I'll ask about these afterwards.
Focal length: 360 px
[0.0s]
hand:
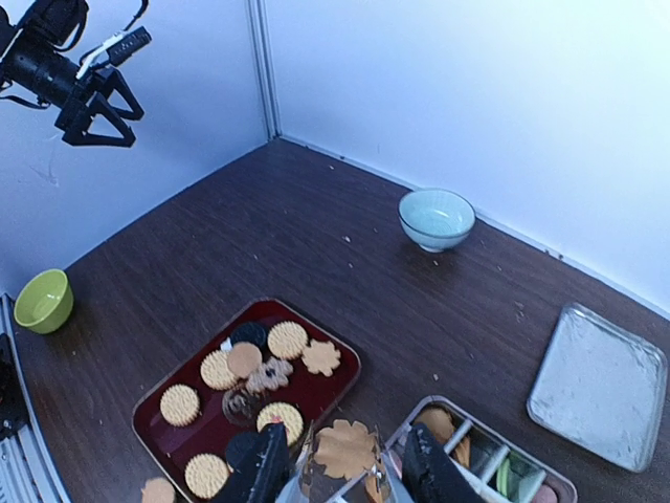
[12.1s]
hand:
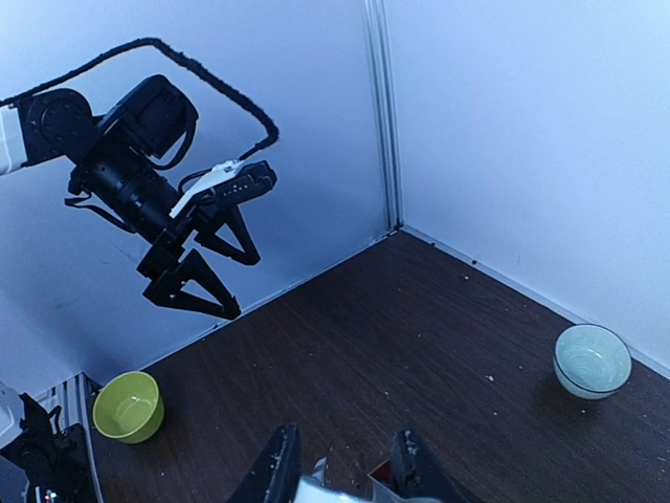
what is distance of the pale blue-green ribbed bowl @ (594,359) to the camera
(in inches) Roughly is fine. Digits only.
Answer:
15
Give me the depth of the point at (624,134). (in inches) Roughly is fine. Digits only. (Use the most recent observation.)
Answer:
13
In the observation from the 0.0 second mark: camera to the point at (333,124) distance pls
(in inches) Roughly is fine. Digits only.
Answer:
29
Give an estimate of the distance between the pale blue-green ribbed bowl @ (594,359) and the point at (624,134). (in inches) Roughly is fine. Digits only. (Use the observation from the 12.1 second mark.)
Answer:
12
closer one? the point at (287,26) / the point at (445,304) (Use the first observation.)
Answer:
point at (445,304)
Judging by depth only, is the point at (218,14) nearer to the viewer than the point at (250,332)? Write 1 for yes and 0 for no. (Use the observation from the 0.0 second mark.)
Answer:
0
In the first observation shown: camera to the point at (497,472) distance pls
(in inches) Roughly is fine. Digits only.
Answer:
10
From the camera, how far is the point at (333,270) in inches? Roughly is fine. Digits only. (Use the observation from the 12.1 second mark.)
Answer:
26
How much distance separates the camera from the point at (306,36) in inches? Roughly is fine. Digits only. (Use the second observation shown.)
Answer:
21
